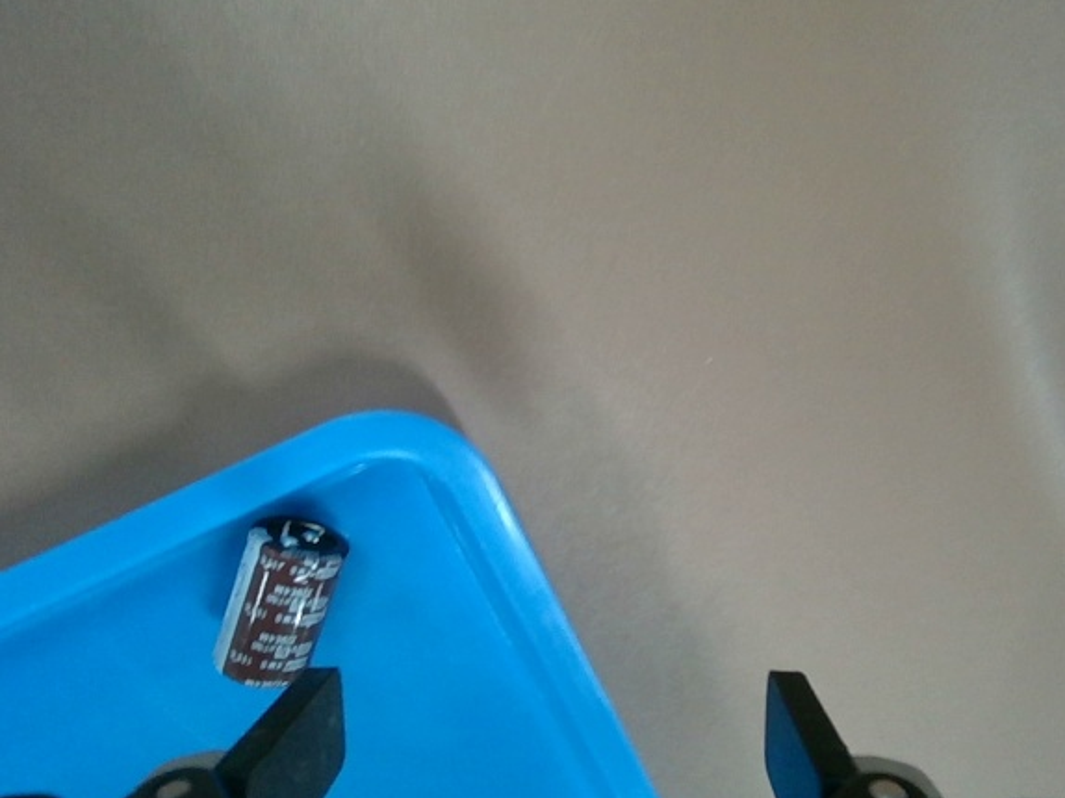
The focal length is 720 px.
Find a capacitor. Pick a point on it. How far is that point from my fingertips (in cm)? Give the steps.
Where the fingertips would meet: at (554, 710), depth ≈ 16.4 cm
Capacitor: at (281, 602), depth ≈ 21.1 cm
Ahead = object depth − fingertip depth = 21.1 − 16.4 = 4.7 cm
Right of the fingertips ≈ -8.4 cm
Down from the fingertips ≈ -1.4 cm
Total distance = √(ahead² + right² + down²) = √(4.7² + (-8.4)² + (-1.4)²) = 9.7 cm
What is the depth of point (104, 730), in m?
0.237
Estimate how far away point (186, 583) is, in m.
0.231
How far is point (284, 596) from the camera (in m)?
0.211
